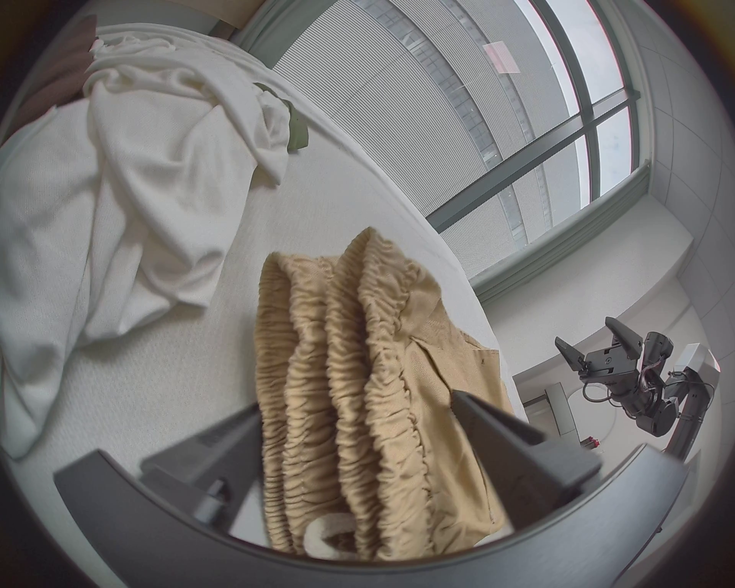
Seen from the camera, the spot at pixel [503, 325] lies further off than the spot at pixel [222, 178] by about 63 inches.
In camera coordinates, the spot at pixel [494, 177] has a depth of 41 inches.
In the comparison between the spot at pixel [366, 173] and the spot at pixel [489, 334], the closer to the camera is the spot at pixel [366, 173].
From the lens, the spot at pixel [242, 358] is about 3 inches away.
